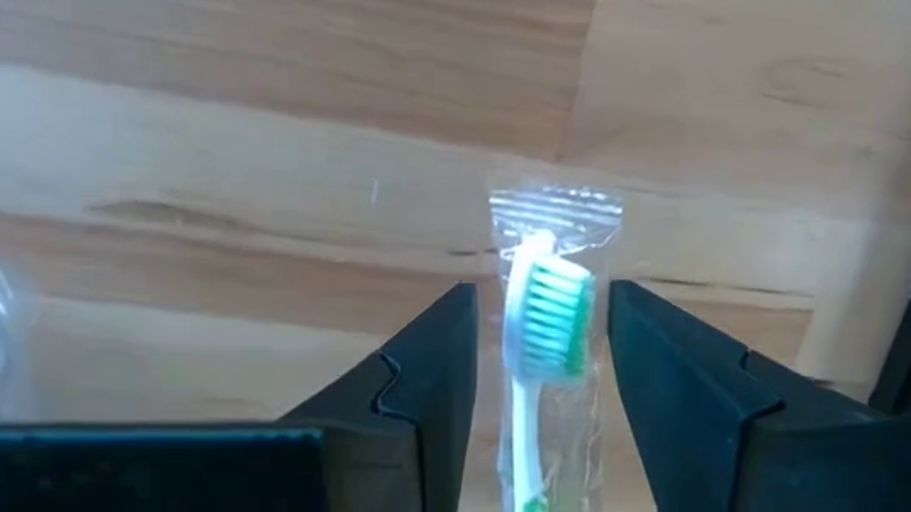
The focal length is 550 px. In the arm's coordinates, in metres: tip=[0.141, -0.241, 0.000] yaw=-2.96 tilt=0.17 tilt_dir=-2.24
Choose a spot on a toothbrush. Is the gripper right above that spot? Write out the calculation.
Toothbrush: at (550, 283)
Where the gripper would land: (544, 284)
Gap right in the image ≈ 0.001 m
Gap up in the image ≈ 0.000 m
Image right, in the arm's axes = (cos(yaw), sin(yaw)) = (cos(-2.96), sin(-2.96)) = (-0.984, -0.181)
Image up, in the arm's axes = (-sin(yaw), cos(yaw)) = (0.181, -0.984)
Move = gap right × image right + gap up × image up = 0.001 × (-0.984, -0.181) + 0.000 × (0.181, -0.984) = (-0.001, 0.000) m
New position = tip + move = (0.141, -0.241) + (-0.001, 0.000) = (0.140, -0.241) m
Distance to move = √((-0.001)² + 0.000²) = 0.001 m
Lined up (within 0.02 m)? 0.001 < 0.02, so yes
